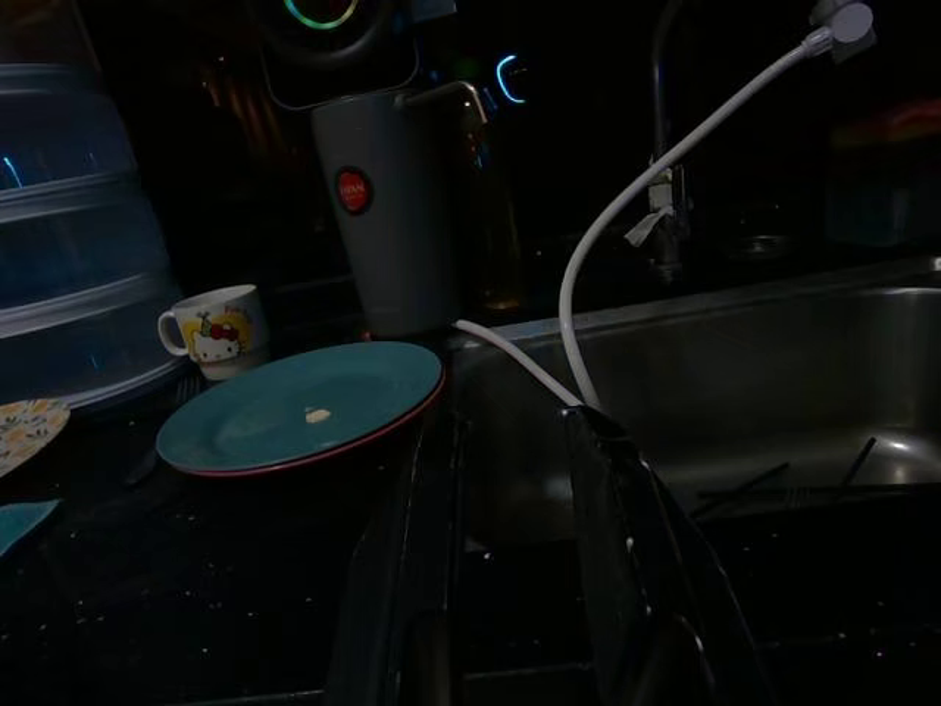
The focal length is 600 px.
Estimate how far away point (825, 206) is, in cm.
69.6
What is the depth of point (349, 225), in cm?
62.3
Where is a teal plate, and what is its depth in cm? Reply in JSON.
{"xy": [302, 408], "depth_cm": 51.3}
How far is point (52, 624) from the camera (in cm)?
29.9
